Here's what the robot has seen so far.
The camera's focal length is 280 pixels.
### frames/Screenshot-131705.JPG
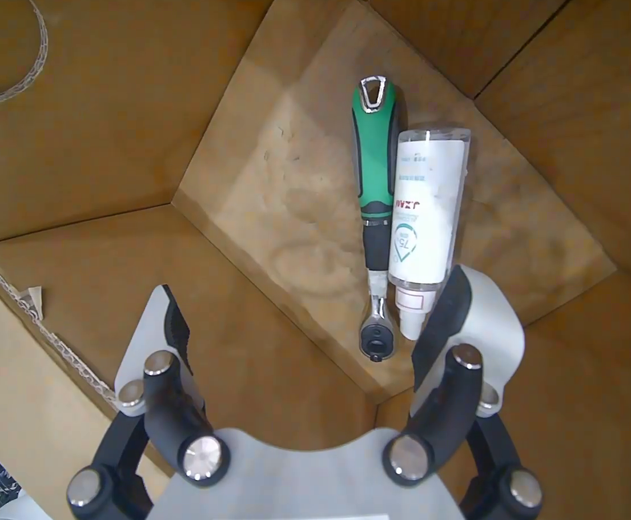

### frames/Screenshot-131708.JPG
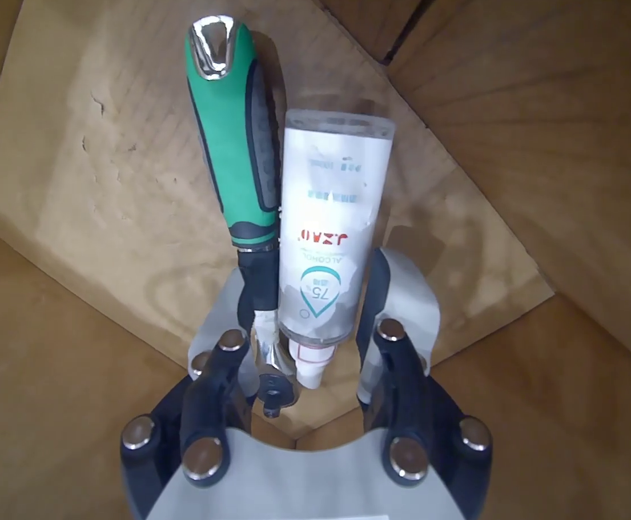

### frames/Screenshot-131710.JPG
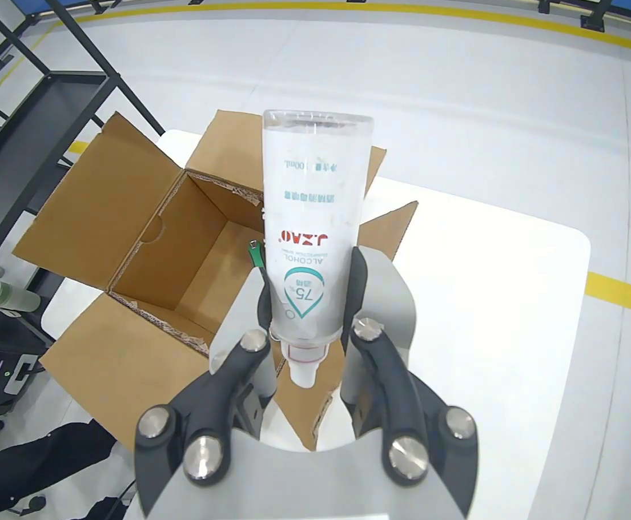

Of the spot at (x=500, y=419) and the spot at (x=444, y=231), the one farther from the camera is the spot at (x=444, y=231).
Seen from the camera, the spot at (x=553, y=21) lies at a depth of 1.495 meters.
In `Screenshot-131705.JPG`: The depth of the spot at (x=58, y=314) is 0.156 meters.
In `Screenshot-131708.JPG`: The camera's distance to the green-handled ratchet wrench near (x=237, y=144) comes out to 0.105 meters.
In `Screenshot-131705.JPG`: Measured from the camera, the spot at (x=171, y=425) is 0.068 meters away.
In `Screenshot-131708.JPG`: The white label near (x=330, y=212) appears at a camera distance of 0.104 meters.
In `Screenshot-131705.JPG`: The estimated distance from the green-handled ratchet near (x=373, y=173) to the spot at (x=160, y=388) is 0.159 meters.
